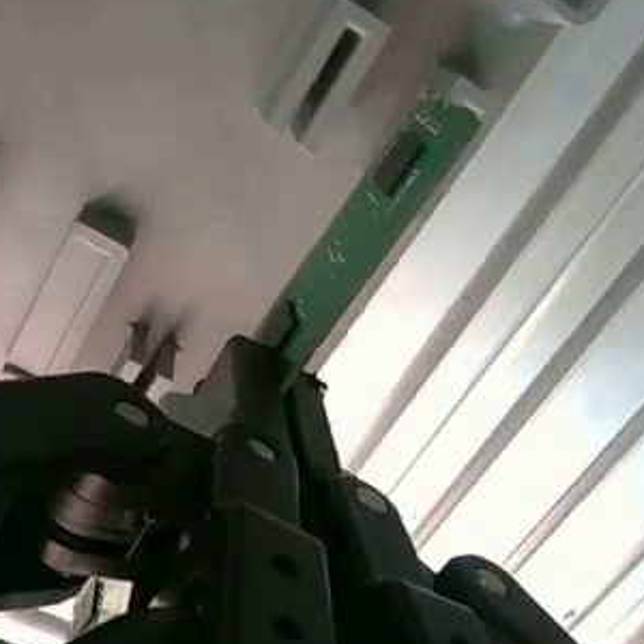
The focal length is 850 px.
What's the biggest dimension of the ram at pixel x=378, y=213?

5.4 cm

